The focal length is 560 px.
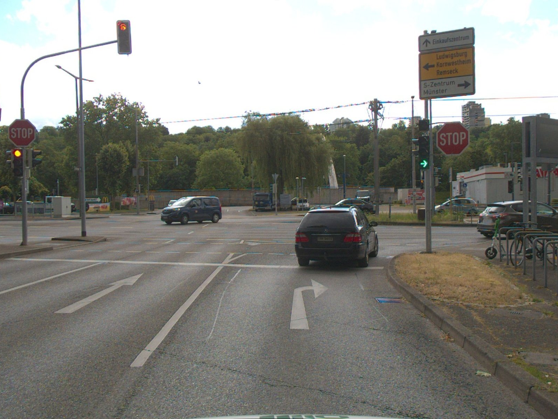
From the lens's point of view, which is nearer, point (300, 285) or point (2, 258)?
point (300, 285)

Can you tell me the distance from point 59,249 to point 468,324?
16.3m

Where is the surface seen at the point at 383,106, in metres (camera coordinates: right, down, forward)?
(7.26, -6.80, 39.17)

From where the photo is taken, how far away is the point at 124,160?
72.8m

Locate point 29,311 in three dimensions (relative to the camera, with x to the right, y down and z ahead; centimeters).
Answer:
(-359, 140, 810)

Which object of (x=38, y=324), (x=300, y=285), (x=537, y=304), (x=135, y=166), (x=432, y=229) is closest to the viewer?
(x=38, y=324)

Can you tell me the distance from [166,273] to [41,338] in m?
6.48

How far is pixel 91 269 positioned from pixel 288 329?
7.82m

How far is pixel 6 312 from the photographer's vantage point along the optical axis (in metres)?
8.06

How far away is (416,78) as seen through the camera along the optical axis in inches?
713

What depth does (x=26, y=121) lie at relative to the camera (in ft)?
62.9

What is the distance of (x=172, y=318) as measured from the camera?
7609 mm

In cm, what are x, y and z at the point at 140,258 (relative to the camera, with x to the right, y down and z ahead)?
(-408, 138, 1652)

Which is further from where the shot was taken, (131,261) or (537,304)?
(131,261)

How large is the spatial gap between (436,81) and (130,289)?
1010 cm

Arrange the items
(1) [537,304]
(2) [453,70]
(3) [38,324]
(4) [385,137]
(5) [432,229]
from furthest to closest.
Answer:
(4) [385,137]
(5) [432,229]
(2) [453,70]
(1) [537,304]
(3) [38,324]

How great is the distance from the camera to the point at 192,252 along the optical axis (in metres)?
18.7

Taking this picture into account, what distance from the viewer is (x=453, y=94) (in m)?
15.5

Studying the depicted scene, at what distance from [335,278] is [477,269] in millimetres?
3251

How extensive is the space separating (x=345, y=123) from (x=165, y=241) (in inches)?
898

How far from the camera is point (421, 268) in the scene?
41.6 feet

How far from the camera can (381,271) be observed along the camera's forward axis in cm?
1336

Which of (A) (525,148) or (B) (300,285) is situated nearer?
(B) (300,285)
